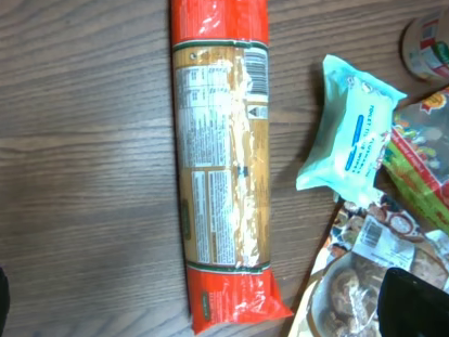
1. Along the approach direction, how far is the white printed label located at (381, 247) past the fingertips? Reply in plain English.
Something like 0.186 metres.
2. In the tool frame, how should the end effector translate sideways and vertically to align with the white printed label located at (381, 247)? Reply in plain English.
Aligning the claw with the white printed label located at (381, 247) in the gripper's own frame takes 0.178 metres to the right and 0.141 metres down.
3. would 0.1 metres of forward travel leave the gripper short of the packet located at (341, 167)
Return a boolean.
True
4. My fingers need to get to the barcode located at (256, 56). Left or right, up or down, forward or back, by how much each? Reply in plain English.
To get to the barcode located at (256, 56): 0.056 metres to the right, 0.023 metres up and 0.226 metres forward.
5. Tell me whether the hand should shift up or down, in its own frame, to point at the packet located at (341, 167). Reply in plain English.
For pointing at the packet located at (341, 167), the required vertical shift in gripper coordinates is down.
